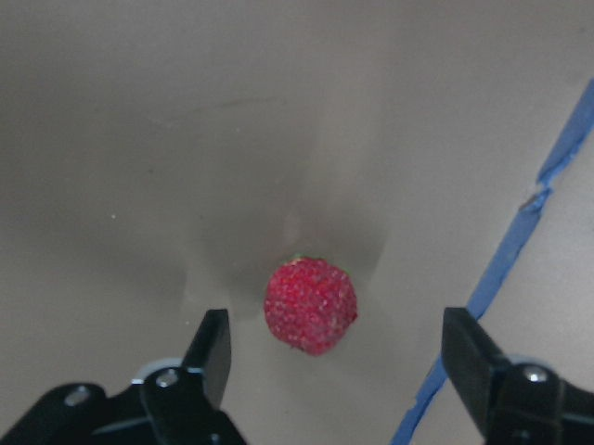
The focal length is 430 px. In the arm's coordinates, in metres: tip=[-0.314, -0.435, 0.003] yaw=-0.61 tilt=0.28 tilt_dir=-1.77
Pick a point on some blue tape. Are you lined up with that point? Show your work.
Blue tape: pixel (578, 127)
Where the gripper would land: (331, 310)
Error right in the picture ≈ 0.082 m
Error up in the picture ≈ 0.067 m
Picture right, in the arm's axes = (cos(yaw), sin(yaw)) = (cos(-0.61), sin(-0.61)) = (0.820, -0.573)
Picture up, in the arm's axes = (-sin(yaw), cos(yaw)) = (0.573, 0.820)
Move = error right * picture right + error up * picture up = 0.082 * (0.820, -0.573) + 0.067 * (0.573, 0.820) = (0.106, 0.008) m
New position = tip + move = (-0.314, -0.435) + (0.106, 0.008) = (-0.208, -0.427) m
Length of the move = sqrt(0.106^2 + 0.008^2) = 0.106 m
Lined up (within 0.02 m)? 0.106 >= 0.02, so no
